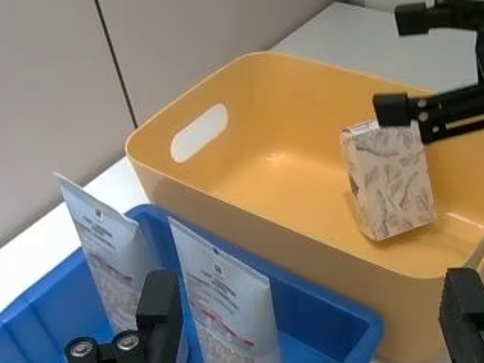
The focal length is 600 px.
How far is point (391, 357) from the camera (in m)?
0.462
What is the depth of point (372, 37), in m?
0.904
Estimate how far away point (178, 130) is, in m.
0.562
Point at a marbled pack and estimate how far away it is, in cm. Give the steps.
Location: (388, 181)
Endpoints: (350, 186), (428, 171)
Apparent span = √((428 - 350)² + (186 - 171)²) = 79 px
Physical span ≈ 6.8 cm
Depth = focal length × physical span / apparent span = 600 × 6.8 / 79 = 51.6 cm
